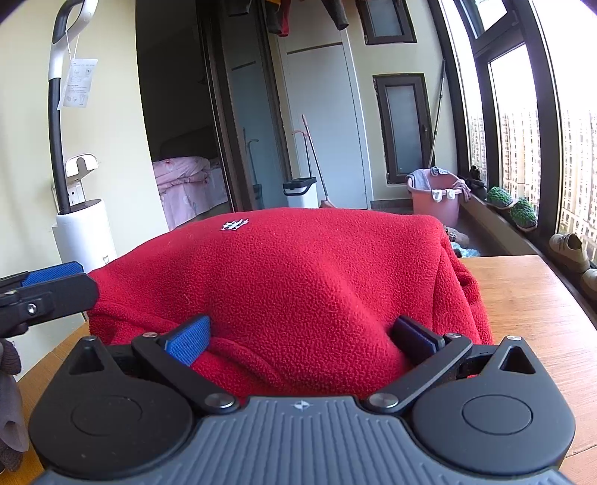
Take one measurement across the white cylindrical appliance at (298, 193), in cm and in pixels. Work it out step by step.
Real span: about 23.3 cm
Endpoints: (285, 195), (316, 192)
Apparent span = sqrt((316 - 285)^2 + (195 - 192)^2) = 31 px
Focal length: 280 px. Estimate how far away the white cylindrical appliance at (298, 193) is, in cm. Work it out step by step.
Distance = focal length * real span / apparent span = 280 * 23.3 / 31 = 210.5 cm
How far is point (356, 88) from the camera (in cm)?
201.8
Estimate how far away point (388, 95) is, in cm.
198.8
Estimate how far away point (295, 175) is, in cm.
247.6
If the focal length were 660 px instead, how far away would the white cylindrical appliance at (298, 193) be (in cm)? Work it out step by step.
Distance = focal length * real span / apparent span = 660 * 23.3 / 31 = 496.1 cm
